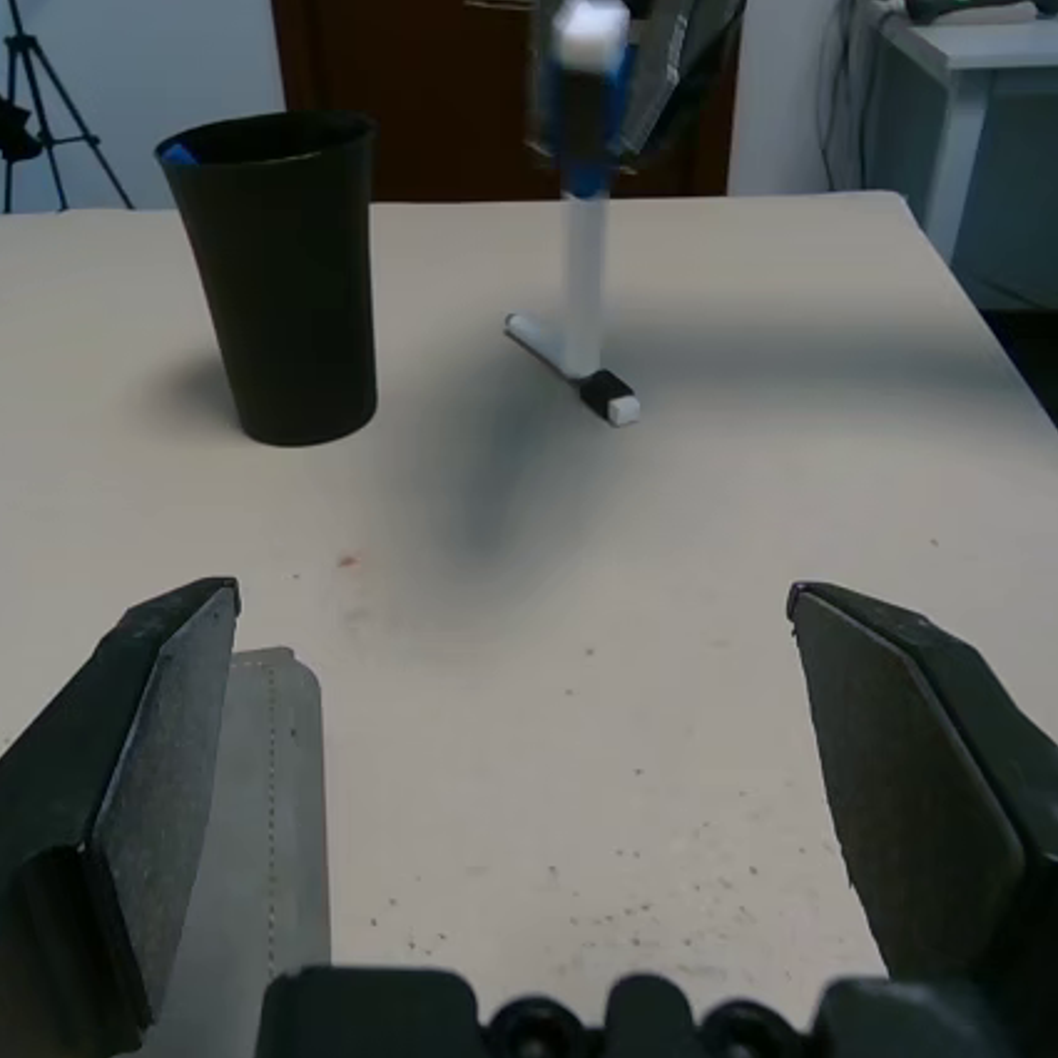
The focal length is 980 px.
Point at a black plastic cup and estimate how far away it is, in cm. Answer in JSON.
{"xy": [275, 190], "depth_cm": 32.9}
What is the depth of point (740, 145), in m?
2.004
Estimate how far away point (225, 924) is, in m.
0.187
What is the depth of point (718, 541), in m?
0.319
